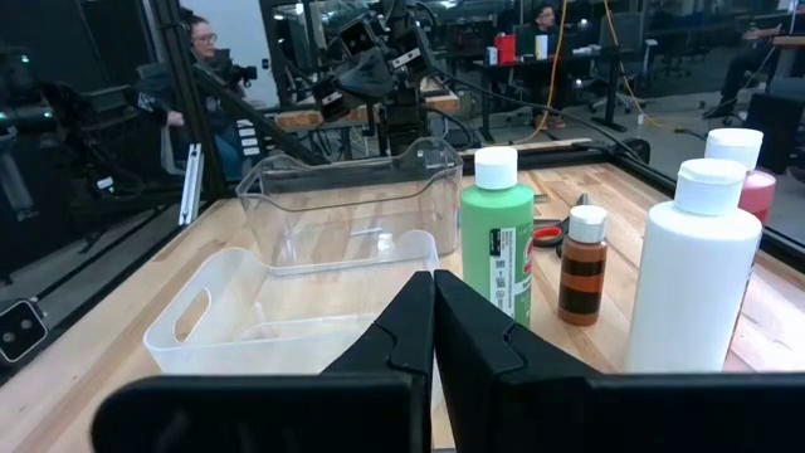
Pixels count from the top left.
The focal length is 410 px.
Q: Where does the red bottle at (733, 144) sit relative to the end effector, in its frame, along all three axes in millimetres?
A: Right by 192mm, up by 15mm and forward by 153mm
Q: How far would the fingers have to move in a straight line to touch the green bottle at (498, 200) in millimetres?
A: 158mm
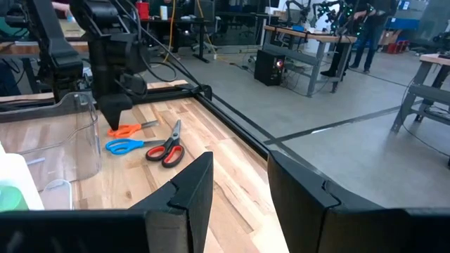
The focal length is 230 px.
Q: How far would the fingers have to move in a straight line to touch the red-handled scissors at (167, 151) in millimetres?
A: 396mm
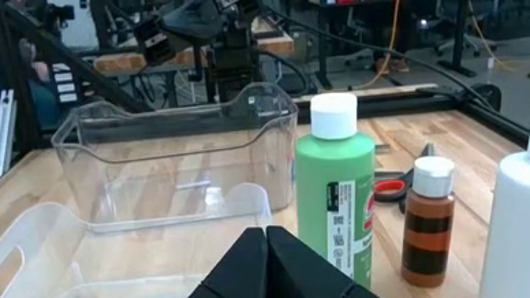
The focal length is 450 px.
Q: How far would the fingers have to move in a straight line to touch the green bottle at (336, 151) in millimetres?
A: 159mm
